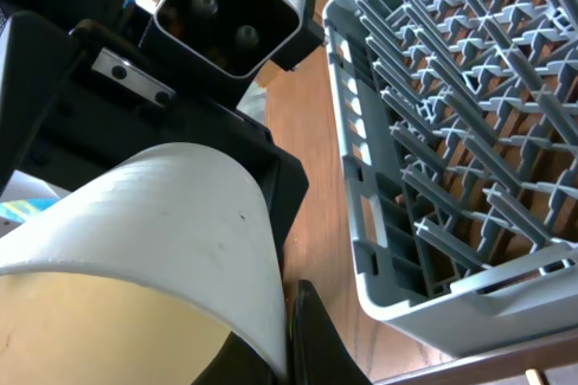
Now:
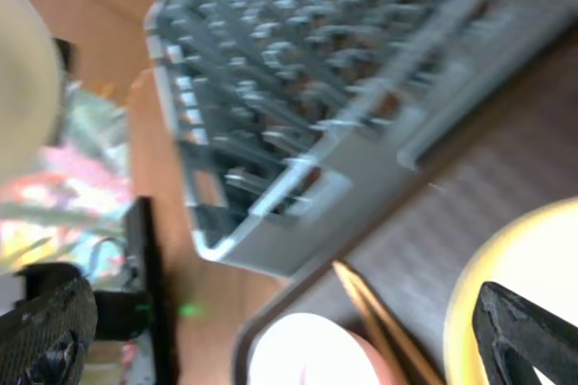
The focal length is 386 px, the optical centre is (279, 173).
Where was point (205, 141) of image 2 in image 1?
[368, 160]
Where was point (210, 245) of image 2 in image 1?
[376, 300]
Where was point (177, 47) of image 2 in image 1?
[350, 44]
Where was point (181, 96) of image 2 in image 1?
[351, 101]
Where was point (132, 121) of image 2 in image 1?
[270, 105]
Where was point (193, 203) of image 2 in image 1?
[357, 236]
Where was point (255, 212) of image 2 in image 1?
[457, 287]
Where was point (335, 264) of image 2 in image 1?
[529, 373]
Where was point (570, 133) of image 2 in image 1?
out of view
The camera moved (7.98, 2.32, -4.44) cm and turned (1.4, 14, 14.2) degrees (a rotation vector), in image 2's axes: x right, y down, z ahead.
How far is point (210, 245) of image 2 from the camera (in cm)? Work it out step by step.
Match in image 1: (376, 300)
Lens distortion: small
With the camera's turn undone = (376, 300) rotated by (-1.4, -14, -14.2) degrees = (309, 290)
Shift in x = 309 - 210 = 99 px
Pixels from centre = 309 - 279 = 30 px
Depth = (focal length * move right - pixels from centre * move ahead) / shift = (386 * 7.98 - 30 * (-4.44)) / 99 = (3080.28 - (-133.2)) / 99 = 3213.48 / 99 = 32.5 cm
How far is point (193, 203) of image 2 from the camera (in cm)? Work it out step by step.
Match in image 1: (357, 236)
Lens distortion: small
With the camera's turn undone = (357, 236) rotated by (-1.4, -14, -14.2) degrees = (277, 235)
Shift in x = 277 - 193 = 84 px
Pixels from centre = 277 - 279 = -2 px
Depth = (focal length * move right - pixels from centre * move ahead) / shift = (386 * 7.98 - (-2) * (-4.44)) / 84 = (3080.28 - 8.88) / 84 = 3071.4 / 84 = 36.6 cm
